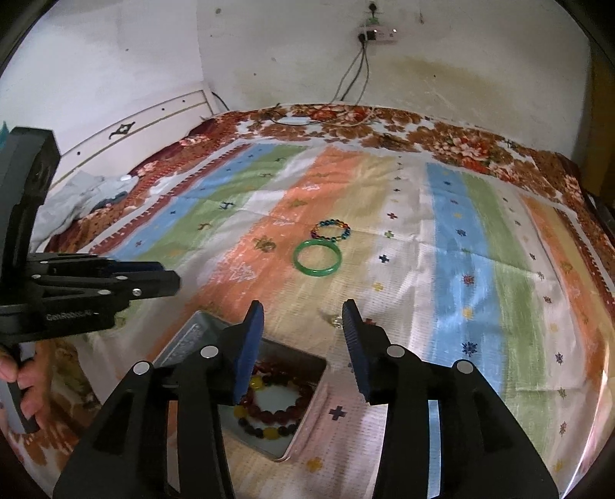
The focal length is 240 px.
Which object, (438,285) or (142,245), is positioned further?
(142,245)

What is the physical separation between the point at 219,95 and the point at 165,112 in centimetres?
36.9

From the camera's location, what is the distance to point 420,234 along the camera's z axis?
37.3 cm

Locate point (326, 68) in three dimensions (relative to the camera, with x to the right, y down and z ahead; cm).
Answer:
(9.0, -83.5, 83.6)

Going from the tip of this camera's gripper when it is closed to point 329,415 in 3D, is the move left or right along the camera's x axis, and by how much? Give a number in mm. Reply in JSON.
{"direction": "right", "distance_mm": 20}

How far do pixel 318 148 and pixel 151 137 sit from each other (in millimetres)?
800

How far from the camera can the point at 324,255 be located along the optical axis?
14.11 inches

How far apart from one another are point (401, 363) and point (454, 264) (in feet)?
1.049

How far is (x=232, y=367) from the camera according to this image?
0.072 meters

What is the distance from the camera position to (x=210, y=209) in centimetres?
47.7

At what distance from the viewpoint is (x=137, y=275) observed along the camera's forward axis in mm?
123

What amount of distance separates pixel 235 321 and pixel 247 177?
0.422 m

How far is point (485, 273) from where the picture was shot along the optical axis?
0.985 ft

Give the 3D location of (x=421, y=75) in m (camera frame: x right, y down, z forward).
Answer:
(0.486, -0.748, 0.701)

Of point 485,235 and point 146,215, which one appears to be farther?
point 146,215

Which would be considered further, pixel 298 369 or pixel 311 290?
pixel 311 290

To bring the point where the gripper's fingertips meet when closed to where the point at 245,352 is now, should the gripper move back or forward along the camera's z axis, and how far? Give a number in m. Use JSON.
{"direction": "back", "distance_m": 0.047}

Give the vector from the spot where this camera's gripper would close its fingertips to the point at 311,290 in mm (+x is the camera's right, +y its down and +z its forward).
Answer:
(5, 15, 181)

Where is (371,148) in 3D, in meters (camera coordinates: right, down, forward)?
(0.209, -0.333, 0.694)

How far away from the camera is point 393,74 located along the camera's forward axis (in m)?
0.750

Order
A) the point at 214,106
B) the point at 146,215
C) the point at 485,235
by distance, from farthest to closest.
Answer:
the point at 214,106, the point at 146,215, the point at 485,235

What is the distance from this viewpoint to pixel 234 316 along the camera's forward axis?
284mm

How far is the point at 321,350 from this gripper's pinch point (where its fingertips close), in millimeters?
138

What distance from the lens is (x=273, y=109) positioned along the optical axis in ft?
3.338

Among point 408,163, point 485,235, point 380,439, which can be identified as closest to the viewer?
point 380,439

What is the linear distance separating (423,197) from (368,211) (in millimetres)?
145

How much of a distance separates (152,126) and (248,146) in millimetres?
555
